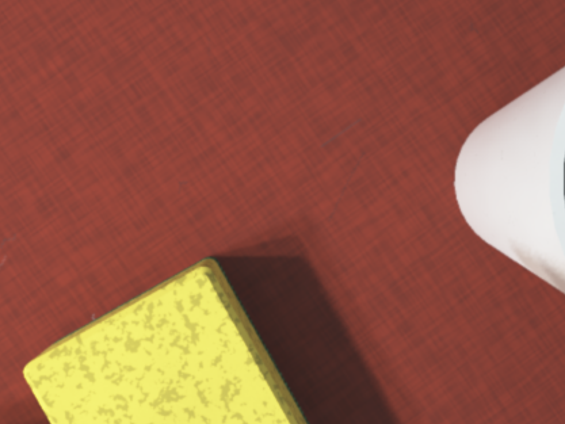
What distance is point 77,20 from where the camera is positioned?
23.7cm

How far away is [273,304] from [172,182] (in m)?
0.057

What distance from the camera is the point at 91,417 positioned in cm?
21.2

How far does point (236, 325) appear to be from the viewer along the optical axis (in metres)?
0.212

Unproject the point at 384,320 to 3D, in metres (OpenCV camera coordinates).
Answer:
(0.037, 0.039, 0.246)

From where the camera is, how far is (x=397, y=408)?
24.8cm

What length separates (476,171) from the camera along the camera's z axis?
0.208 metres

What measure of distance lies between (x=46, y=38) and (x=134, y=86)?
3.6cm

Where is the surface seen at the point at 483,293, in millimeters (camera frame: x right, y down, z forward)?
(73, 29, 247)

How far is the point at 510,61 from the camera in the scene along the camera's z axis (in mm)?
243

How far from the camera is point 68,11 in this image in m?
0.237

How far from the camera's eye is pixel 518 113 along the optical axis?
17.9 centimetres
